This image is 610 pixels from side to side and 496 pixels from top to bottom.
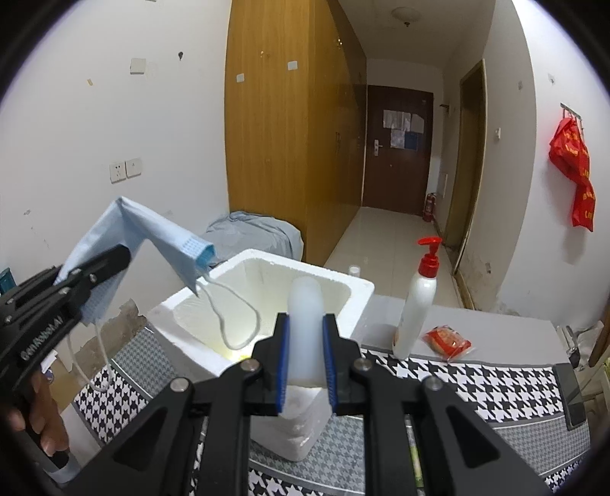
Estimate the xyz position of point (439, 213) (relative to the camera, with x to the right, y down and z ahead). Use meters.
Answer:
(1.861, -0.647, 2.814)

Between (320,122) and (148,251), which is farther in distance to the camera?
(320,122)

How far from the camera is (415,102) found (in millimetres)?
2676

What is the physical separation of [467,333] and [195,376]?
461mm

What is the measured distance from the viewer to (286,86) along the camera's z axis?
3.535ft

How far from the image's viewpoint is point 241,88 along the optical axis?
1.155 m

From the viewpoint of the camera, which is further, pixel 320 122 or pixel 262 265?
pixel 320 122

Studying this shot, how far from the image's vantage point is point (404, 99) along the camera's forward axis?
2.715 metres

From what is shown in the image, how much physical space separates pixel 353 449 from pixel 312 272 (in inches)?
9.12

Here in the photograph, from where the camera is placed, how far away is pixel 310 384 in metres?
0.096

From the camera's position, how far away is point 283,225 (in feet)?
4.650

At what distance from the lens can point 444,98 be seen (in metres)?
2.389

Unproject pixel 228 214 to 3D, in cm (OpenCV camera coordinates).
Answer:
(-55.7, -33.2, 161.9)

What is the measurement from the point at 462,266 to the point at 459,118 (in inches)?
66.73

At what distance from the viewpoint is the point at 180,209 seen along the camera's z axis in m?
1.179

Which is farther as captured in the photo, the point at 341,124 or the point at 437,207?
the point at 437,207

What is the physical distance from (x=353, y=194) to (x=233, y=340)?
2.886m

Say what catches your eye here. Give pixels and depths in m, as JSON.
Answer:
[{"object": "upright translucent soft tube", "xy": [305, 324], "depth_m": 0.113}, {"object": "white foam box", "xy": [263, 305], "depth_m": 0.333}, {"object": "blue face mask", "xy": [152, 232], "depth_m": 0.127}]
